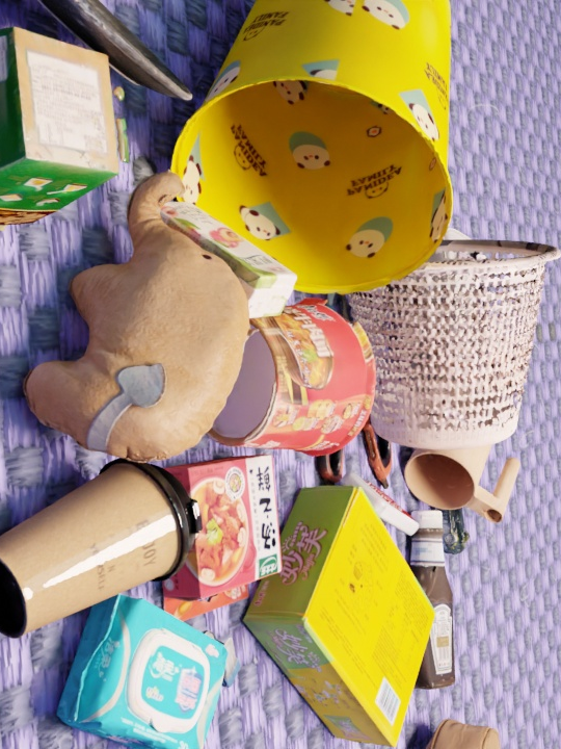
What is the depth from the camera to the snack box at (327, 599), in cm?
91.4
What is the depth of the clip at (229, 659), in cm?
79.9
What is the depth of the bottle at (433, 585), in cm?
108.4
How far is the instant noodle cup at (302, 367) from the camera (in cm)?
80.1
